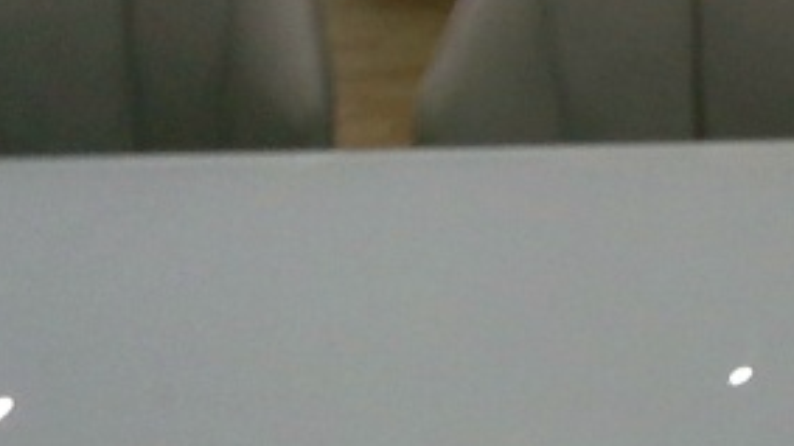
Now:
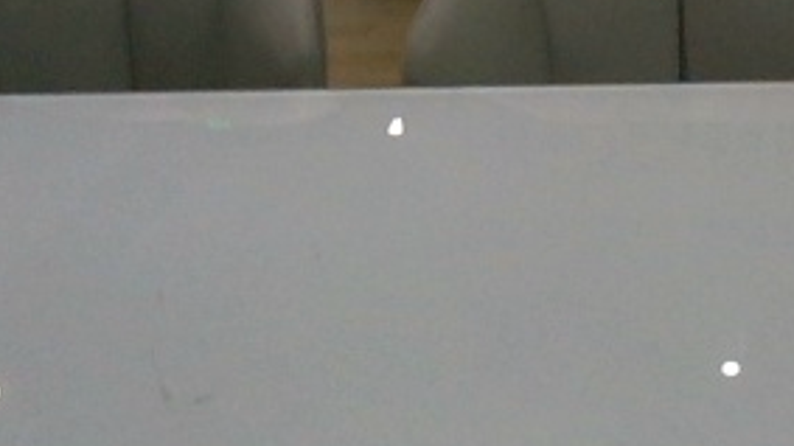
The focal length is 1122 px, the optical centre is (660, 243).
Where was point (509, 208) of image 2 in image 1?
[524, 288]
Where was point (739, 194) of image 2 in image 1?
[761, 272]
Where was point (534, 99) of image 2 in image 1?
[548, 159]
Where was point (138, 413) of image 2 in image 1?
out of view
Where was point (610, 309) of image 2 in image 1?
[631, 408]
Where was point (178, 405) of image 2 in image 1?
out of view
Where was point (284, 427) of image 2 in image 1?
out of view
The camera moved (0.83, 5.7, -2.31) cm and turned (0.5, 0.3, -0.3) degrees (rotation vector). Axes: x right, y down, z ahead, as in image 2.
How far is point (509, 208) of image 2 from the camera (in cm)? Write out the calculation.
In image 1: (524, 288)
Lens distortion: small
With the camera's turn undone = (524, 288) rotated by (-0.5, -0.3, 0.3) degrees = (518, 297)
Disparity in y = 297 - 208 = 89 px
Pixels from centre = 297 - 243 = 54 px
Depth = (focal length · move down - pixels from centre · move ahead) / disparity = (1122 · 5.7 - 54 · (-2.31)) / 89 = (6395.4 - (-124.74)) / 89 = 6520.14 / 89 = 73.3 cm
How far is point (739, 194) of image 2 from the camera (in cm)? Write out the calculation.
In image 1: (761, 272)
Lens distortion: small
With the camera's turn undone = (761, 272) rotated by (-0.5, -0.3, 0.3) degrees = (755, 282)
Disparity in y = 282 - 194 = 88 px
Pixels from centre = 282 - 243 = 39 px
Depth = (focal length · move down - pixels from centre · move ahead) / disparity = (1122 · 5.7 - 39 · (-2.31)) / 88 = (6395.4 - (-90.09)) / 88 = 6485.49 / 88 = 73.7 cm
